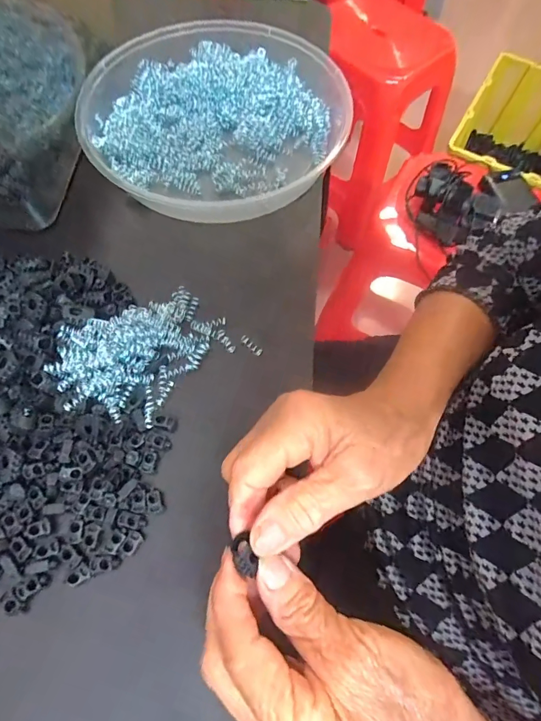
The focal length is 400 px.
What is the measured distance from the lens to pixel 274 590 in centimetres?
18.6

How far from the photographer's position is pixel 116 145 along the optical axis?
1.154ft

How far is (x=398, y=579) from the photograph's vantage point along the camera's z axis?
291 millimetres

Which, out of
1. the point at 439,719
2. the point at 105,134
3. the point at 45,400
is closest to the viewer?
the point at 439,719

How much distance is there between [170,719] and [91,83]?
1.772 ft

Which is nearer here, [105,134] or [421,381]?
[421,381]

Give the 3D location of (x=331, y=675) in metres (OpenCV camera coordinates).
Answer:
(0.024, 0.125, 0.158)

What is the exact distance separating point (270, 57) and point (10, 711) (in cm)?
57.9

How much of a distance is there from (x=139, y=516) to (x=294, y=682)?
0.132 metres

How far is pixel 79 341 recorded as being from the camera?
0.281m

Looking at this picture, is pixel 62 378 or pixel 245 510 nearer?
pixel 245 510

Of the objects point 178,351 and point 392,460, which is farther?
point 178,351

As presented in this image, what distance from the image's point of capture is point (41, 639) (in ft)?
0.992

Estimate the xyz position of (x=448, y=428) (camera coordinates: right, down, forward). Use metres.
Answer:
(0.128, 0.049, 0.286)

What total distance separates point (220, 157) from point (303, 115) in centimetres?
9.1

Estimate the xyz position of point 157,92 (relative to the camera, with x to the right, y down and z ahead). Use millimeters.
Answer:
(-109, -260, 385)

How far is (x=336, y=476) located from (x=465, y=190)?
0.627m

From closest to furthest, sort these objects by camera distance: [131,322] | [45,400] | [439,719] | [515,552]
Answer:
1. [439,719]
2. [515,552]
3. [45,400]
4. [131,322]

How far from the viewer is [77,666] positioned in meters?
0.300

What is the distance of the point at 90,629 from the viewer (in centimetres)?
32.0

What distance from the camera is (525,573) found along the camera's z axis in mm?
211

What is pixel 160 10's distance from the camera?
18.85 inches

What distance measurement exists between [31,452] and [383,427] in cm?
21.4
